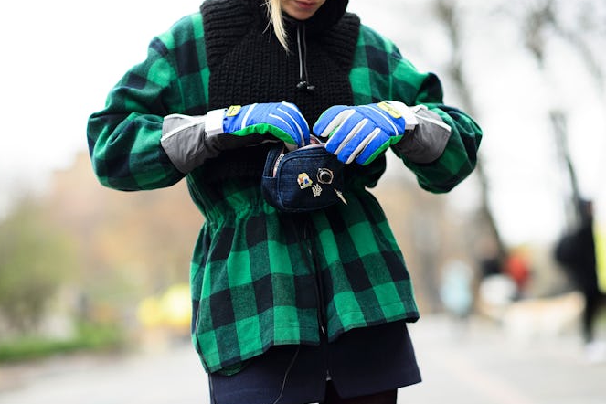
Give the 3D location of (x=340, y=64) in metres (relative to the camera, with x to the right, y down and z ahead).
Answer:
(0.10, -0.35, 2.32)

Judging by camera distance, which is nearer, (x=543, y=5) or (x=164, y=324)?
(x=543, y=5)

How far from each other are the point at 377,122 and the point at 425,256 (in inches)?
2179

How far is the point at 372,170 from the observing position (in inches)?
90.9

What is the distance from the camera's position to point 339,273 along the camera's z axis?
212cm

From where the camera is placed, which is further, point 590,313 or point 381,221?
point 590,313

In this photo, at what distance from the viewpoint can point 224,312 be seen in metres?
2.11

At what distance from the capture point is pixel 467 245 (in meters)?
57.0

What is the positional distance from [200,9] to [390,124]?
2.00ft

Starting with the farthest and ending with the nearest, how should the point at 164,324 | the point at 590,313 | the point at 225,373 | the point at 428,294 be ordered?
the point at 428,294, the point at 164,324, the point at 590,313, the point at 225,373

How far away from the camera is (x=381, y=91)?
2391 mm

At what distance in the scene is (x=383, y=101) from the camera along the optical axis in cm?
230

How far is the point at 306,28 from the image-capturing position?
2.31m

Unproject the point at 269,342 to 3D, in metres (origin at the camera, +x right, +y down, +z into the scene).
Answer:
(-0.07, 0.31, 2.01)

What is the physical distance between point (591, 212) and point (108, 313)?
105ft

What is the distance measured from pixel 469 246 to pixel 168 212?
2252cm

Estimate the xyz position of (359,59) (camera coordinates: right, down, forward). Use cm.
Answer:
(15, -37, 236)

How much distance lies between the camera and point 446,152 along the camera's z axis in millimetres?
2273

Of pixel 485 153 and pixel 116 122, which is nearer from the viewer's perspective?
pixel 116 122

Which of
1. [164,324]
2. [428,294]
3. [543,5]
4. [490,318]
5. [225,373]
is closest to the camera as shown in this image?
[225,373]

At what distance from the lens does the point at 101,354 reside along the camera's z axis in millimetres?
28227

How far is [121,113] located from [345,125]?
0.55 m

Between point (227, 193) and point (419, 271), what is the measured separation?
211 ft
